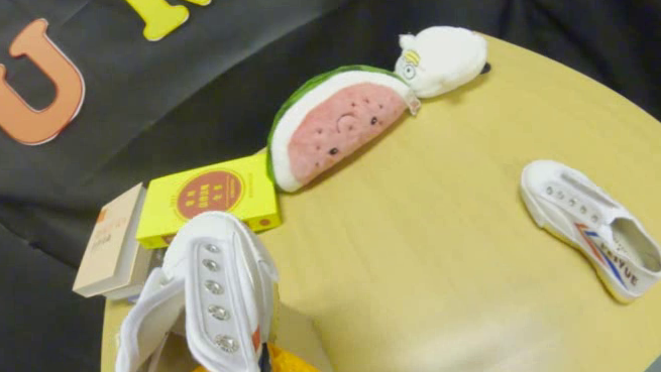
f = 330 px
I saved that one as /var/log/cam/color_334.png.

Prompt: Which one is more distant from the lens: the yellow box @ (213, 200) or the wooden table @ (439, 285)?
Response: the yellow box

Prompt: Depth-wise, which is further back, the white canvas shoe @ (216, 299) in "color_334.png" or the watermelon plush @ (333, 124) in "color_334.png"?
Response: the watermelon plush

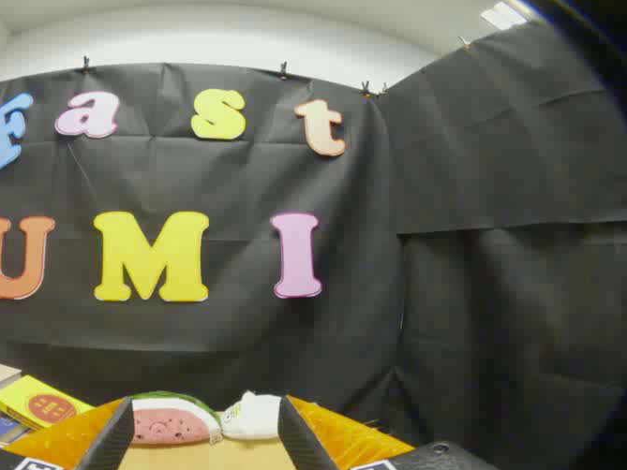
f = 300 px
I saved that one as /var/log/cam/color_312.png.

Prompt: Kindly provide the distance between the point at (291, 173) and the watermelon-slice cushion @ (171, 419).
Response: about 90.7 cm

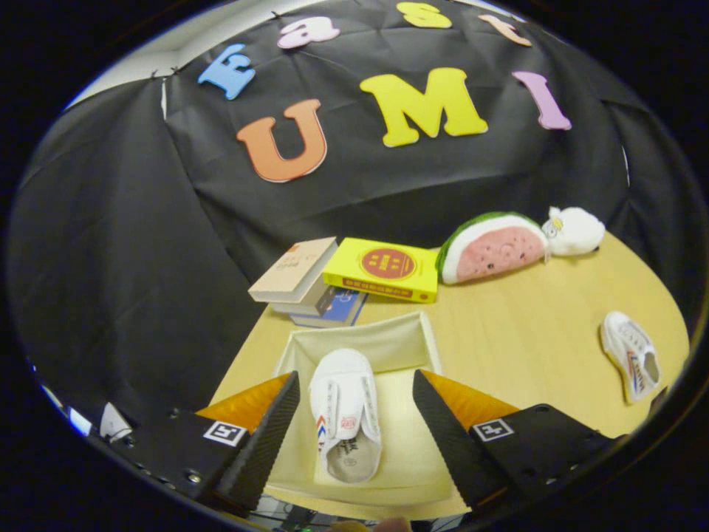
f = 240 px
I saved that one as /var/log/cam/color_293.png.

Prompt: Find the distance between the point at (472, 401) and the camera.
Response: about 9.0 cm

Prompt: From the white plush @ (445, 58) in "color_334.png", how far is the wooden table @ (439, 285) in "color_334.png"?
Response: about 43.4 cm

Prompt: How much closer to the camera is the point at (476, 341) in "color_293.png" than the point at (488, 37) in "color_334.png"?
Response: 35.8 cm

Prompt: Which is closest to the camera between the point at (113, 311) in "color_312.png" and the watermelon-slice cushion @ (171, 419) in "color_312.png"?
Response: the watermelon-slice cushion @ (171, 419) in "color_312.png"

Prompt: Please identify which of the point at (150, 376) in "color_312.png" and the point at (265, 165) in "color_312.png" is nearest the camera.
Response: the point at (150, 376) in "color_312.png"

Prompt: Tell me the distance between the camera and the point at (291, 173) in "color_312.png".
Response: about 101.7 cm

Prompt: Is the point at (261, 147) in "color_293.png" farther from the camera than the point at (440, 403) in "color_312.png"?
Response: no

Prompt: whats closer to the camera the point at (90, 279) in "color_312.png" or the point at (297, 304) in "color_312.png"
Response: the point at (90, 279) in "color_312.png"

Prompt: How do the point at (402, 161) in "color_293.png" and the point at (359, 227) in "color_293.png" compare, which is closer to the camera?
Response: the point at (402, 161) in "color_293.png"

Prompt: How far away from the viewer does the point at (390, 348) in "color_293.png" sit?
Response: about 30.4 cm

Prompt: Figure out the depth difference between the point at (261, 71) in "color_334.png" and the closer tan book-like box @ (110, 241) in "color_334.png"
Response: about 18.4 cm

